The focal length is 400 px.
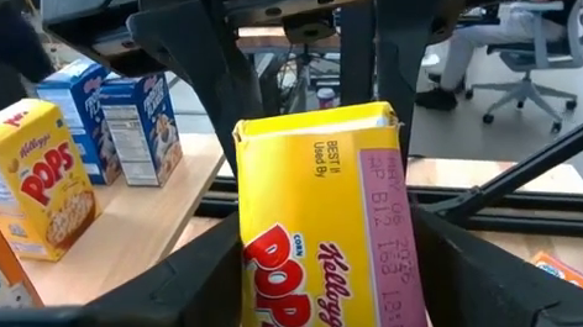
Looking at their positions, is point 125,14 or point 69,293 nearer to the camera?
point 125,14

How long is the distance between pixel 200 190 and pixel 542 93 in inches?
115.16

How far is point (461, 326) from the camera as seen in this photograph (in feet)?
0.259

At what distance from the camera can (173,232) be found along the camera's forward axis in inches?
15.05

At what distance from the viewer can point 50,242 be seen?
1.149 ft

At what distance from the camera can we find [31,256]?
1.172 feet

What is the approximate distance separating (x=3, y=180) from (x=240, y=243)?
0.302m

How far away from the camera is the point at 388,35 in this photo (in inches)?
4.91

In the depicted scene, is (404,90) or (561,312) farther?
(404,90)

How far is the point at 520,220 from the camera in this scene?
0.545 meters

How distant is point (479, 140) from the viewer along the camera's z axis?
224.9cm

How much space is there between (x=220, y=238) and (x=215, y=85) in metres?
0.065

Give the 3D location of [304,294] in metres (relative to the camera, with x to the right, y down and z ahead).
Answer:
(0.003, 0.027, 0.083)

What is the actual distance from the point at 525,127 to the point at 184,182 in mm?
2412

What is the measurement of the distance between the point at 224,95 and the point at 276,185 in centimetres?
5.9

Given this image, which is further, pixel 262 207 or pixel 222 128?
pixel 222 128

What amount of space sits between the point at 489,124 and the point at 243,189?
8.585 feet

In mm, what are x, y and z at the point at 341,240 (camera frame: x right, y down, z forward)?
(10, 16, 82)

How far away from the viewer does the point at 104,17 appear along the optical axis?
155mm

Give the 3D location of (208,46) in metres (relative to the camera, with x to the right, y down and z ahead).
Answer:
(-0.028, -0.039, 0.132)

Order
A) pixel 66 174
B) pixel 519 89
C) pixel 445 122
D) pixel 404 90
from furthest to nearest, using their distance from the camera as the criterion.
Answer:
pixel 519 89, pixel 445 122, pixel 66 174, pixel 404 90

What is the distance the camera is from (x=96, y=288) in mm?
331

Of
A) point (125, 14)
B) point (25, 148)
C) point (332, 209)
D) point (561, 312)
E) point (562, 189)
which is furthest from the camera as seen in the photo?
point (562, 189)
